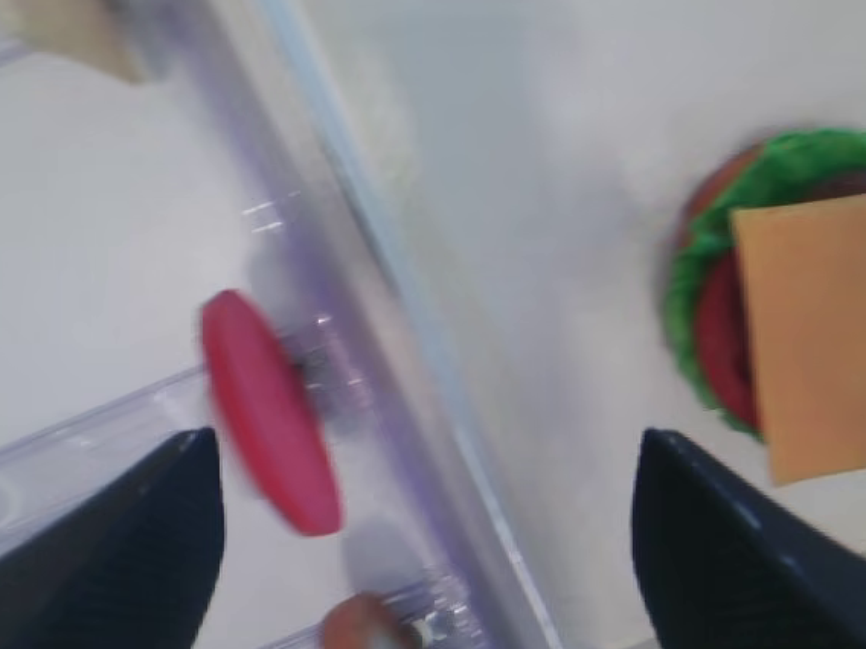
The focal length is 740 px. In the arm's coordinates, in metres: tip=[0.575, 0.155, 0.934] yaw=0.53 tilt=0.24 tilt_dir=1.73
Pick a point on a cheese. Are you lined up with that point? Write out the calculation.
Cheese: pixel (825, 345)
Where the gripper would land: (387, 303)
Gap right in the image ≈ 0.127 m
Gap up in the image ≈ -0.005 m
Image right, in the arm's axes = (cos(yaw), sin(yaw)) = (cos(0.53), sin(0.53)) = (0.863, 0.506)
Image up, in the arm's axes = (-sin(yaw), cos(yaw)) = (-0.506, 0.863)
Move = gap right × image right + gap up × image up = 0.127 × (0.863, 0.506) + (-0.005) × (-0.506, 0.863) = (0.112, 0.060) m
New position = tip + move = (0.575, 0.155) + (0.112, 0.060) = (0.687, 0.215) m
Distance to move = √(0.112² + 0.060²) = 0.127 m
Lined up (within 0.02 m)? 0.127 ≥ 0.02, so no
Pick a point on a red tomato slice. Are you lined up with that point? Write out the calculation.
Red tomato slice: pixel (269, 412)
Where the gripper would land: (387, 303)
Gap right in the image ≈ -0.037 m
Gap up in the image ≈ -0.021 m
Image right, in the arm's axes = (cos(yaw), sin(yaw)) = (cos(0.53), sin(0.53)) = (0.863, 0.506)
Image up, in the arm's axes = (-sin(yaw), cos(yaw)) = (-0.506, 0.863)
Move = gap right × image right + gap up × image up = -0.037 × (0.863, 0.506) + (-0.021) × (-0.506, 0.863) = (-0.021, -0.037) m
New position = tip + move = (0.575, 0.155) + (-0.021, -0.037) = (0.554, 0.118) m
Distance to move = √((-0.021)² + (-0.037)²) = 0.043 m
Lined up (within 0.02 m)? 0.043 ≥ 0.02, so no
